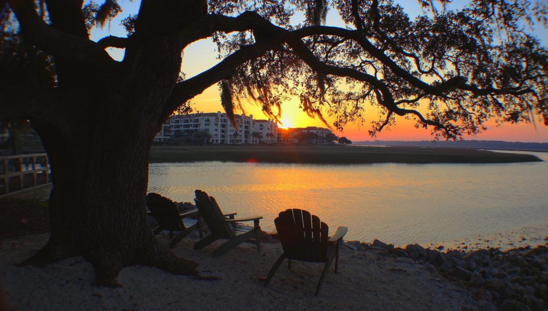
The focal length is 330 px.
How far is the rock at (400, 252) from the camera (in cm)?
525.8
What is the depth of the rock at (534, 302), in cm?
382.8
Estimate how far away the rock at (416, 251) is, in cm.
527.7
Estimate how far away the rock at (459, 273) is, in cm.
441.8
